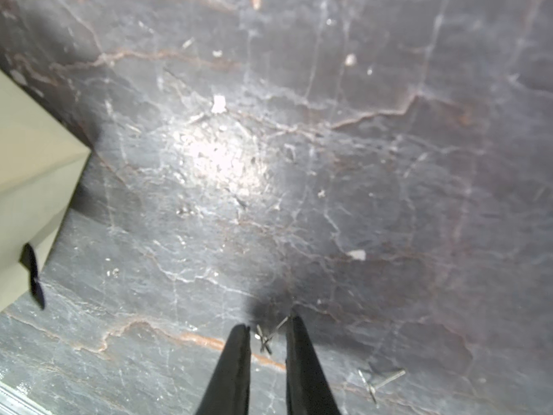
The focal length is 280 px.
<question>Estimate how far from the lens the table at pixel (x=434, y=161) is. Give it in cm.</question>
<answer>About 6.5 centimeters.</answer>
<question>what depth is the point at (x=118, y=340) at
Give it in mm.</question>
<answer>About 130 millimeters.</answer>
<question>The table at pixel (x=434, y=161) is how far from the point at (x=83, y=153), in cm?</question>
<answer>About 9.2 centimeters.</answer>
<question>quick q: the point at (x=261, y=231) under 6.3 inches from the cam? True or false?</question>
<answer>True.</answer>
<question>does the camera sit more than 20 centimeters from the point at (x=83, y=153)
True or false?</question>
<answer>False.</answer>
